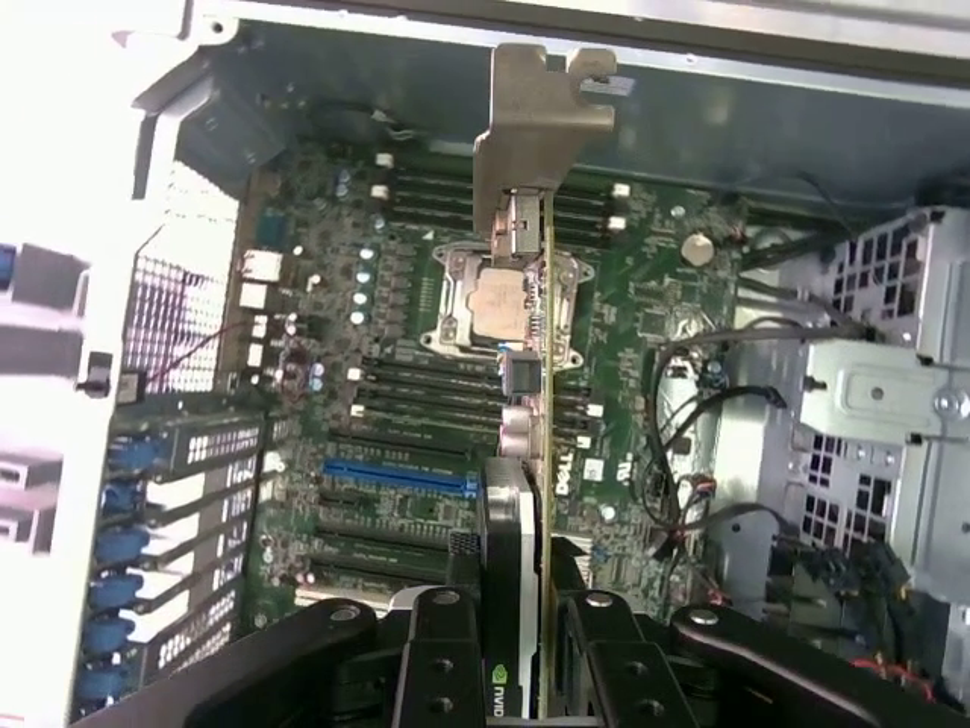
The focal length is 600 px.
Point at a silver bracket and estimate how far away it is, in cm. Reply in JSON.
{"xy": [540, 128], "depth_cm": 11.6}
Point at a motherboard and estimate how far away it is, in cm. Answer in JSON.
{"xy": [382, 370], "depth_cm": 37.8}
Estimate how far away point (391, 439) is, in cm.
37.9
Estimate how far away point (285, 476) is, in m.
0.383
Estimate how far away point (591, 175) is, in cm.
37.6
